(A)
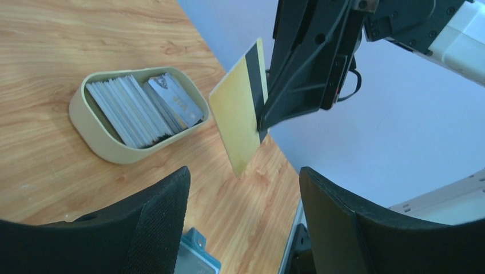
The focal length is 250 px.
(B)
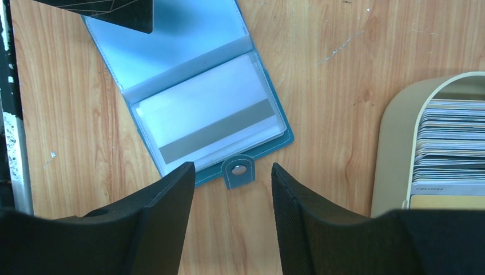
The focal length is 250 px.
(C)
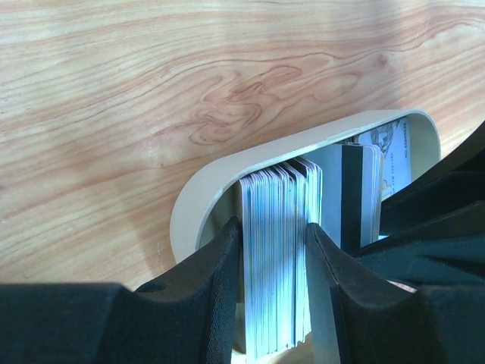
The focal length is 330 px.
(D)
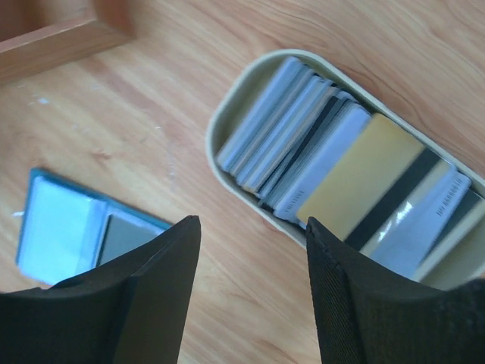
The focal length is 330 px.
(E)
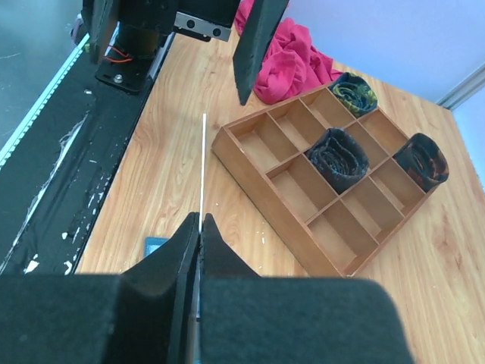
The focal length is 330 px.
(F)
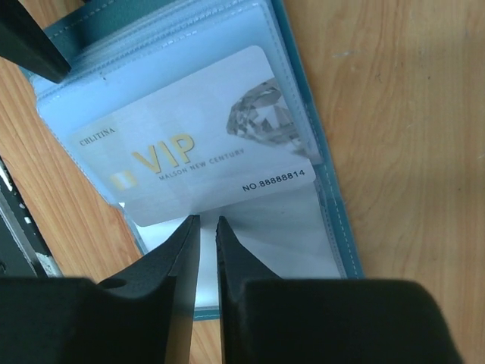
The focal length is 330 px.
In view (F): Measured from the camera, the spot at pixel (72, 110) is 11.7 centimetres away.
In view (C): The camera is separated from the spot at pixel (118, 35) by 14.9 centimetres.
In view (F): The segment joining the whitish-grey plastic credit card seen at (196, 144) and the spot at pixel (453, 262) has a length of 11.6 centimetres.
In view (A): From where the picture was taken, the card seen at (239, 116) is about 15.1 centimetres away.
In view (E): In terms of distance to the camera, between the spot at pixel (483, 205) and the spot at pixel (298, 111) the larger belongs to the spot at pixel (483, 205).
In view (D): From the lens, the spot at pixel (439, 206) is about 19.3 centimetres away.
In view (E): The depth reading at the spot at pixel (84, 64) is 47.6 centimetres.
